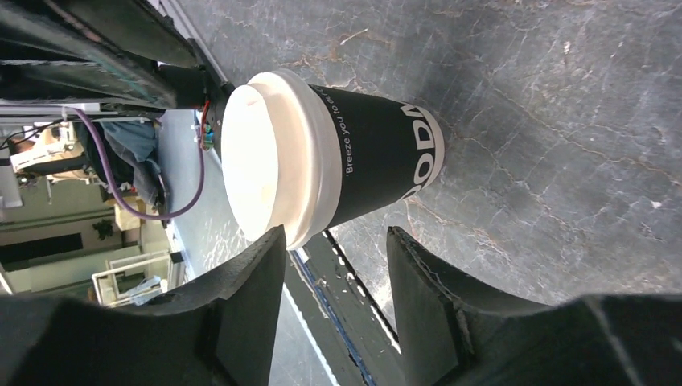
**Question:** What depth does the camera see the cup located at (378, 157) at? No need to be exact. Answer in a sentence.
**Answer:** The cup located at (378, 157) sits 17 cm from the camera.

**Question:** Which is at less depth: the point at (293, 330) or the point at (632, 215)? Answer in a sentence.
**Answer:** Between the point at (293, 330) and the point at (632, 215), the one that comes first in depth is the point at (632, 215).

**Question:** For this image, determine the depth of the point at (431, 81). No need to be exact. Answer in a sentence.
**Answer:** The distance between the lens and the point at (431, 81) is 22 cm.

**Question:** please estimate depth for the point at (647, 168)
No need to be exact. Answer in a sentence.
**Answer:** By my estimate, the point at (647, 168) is 15 cm from the camera.

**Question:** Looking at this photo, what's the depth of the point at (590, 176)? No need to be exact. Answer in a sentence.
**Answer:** The point at (590, 176) lies at roughly 16 cm from the camera.

